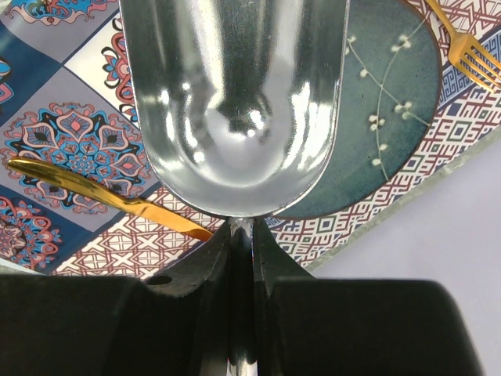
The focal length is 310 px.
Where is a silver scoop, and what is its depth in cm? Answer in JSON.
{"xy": [237, 77], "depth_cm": 10.1}
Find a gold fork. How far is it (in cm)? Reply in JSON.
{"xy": [468, 55], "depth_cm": 28.7}
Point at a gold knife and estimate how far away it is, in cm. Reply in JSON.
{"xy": [55, 175], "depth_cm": 25.2}
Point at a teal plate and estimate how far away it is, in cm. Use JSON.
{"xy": [392, 74], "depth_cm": 26.8}
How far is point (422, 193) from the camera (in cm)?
40.6
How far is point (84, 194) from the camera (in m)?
0.269
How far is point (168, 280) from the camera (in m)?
0.074
